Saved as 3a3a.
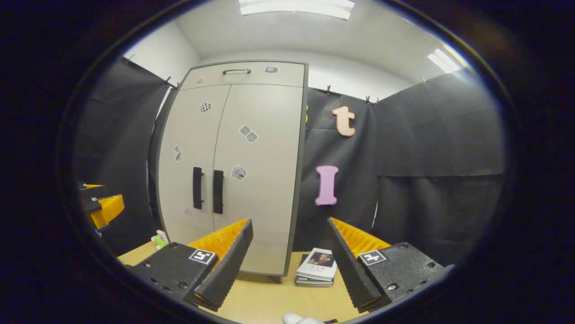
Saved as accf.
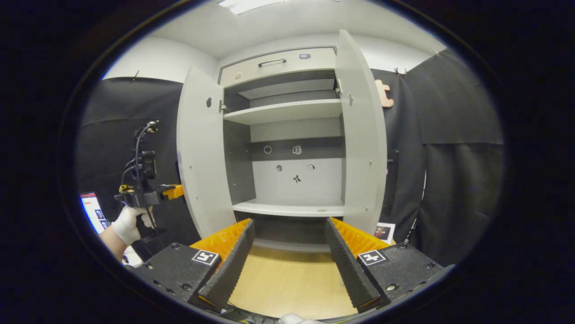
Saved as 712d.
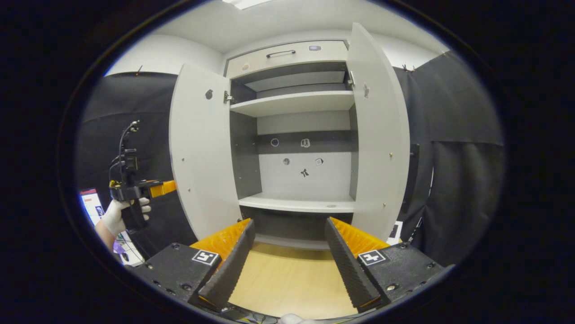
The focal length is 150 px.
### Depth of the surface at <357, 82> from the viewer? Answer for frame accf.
0.219m

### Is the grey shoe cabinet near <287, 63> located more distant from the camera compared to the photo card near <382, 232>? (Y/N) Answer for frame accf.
N

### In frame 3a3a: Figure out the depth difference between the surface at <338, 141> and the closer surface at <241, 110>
0.604m

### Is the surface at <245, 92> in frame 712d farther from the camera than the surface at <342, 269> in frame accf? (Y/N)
Y

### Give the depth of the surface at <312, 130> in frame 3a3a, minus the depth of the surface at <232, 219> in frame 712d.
0.459m

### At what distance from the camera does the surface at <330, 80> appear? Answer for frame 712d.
0.577m

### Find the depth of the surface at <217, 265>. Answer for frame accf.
0.061m

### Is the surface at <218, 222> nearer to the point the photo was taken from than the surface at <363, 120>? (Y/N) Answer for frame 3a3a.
Y

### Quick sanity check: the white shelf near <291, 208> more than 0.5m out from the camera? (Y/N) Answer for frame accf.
Y

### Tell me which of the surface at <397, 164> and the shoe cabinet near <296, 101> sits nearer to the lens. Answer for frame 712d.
the surface at <397, 164>

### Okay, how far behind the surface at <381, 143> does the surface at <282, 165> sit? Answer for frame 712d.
0.631m

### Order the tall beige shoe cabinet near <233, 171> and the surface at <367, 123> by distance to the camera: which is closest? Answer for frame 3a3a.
the tall beige shoe cabinet near <233, 171>

